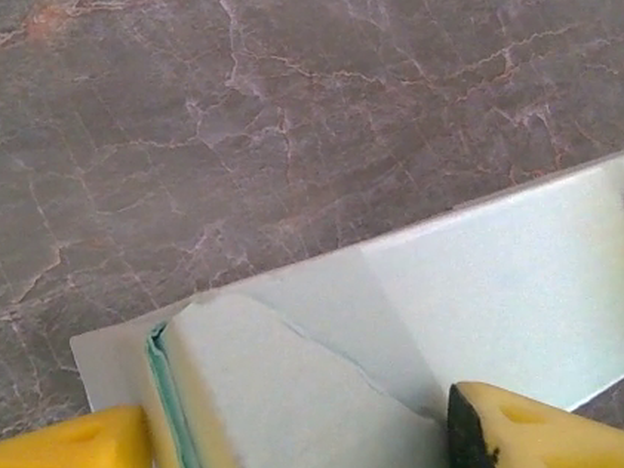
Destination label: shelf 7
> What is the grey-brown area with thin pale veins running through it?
A marble-patterned surface
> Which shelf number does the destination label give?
The label gives shelf 7.
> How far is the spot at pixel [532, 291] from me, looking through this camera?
I'd estimate 118 millimetres.
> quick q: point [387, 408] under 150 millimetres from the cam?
Yes
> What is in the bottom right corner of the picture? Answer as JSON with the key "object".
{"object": "yellow gripper finger"}
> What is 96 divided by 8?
96 divided by 8 is 12.
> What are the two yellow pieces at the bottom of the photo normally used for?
They are used to grip and hold things.
